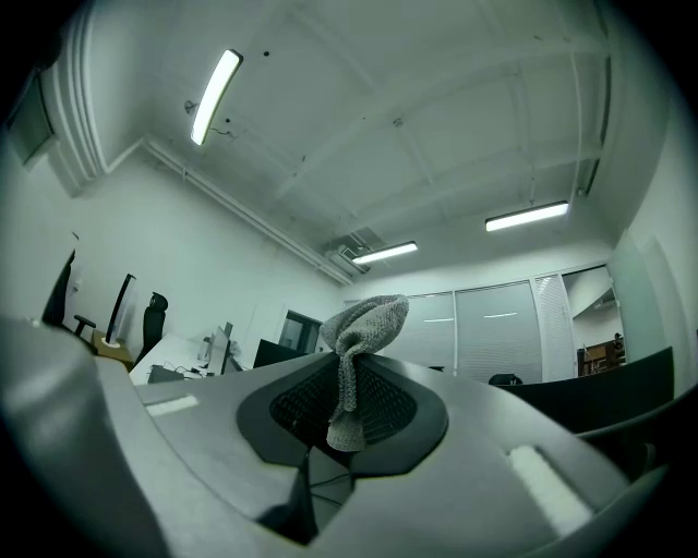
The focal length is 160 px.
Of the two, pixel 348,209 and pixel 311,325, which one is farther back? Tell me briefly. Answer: It would be pixel 311,325.
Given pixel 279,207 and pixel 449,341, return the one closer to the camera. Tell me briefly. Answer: Looks like pixel 449,341.
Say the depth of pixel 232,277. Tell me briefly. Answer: Looks like 2.31 metres.
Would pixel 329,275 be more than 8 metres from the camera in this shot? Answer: No.
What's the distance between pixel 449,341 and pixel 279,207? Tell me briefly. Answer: ~3.69 metres
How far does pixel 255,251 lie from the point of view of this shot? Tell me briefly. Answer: Somewhere near 2.68 metres.
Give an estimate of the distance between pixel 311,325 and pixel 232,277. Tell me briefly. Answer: They're about 1.99 metres apart.
